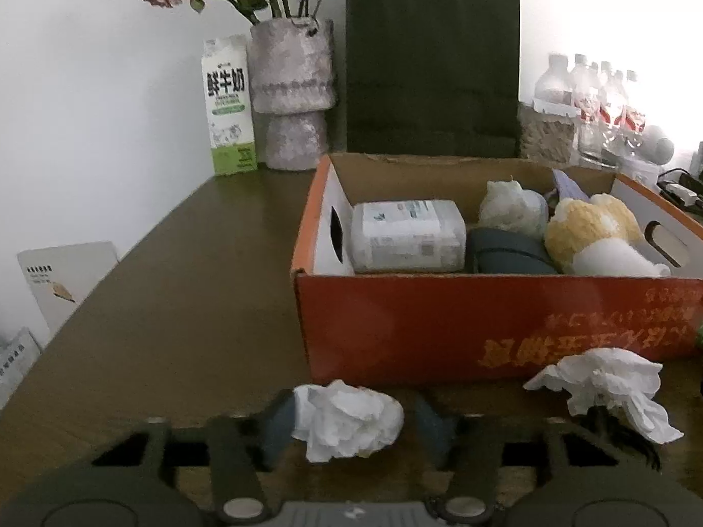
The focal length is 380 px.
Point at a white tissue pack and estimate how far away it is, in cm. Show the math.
Pixel: (408, 235)
Endpoints: (350, 235), (465, 235)
Size in the image = 465 − 350 = 115 px
True size ≈ 8.3 cm
Depth = focal length × true size ÷ size in the image = 380 × 8.3 ÷ 115 = 27.4 cm
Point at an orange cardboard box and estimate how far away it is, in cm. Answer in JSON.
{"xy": [379, 329], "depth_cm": 17.1}
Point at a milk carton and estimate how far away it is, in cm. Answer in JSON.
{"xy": [224, 67], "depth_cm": 47.5}
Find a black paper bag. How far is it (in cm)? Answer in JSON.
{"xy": [433, 40], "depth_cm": 43.2}
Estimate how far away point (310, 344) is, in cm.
17.8
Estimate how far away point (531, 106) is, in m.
0.47
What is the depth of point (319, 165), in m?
0.31
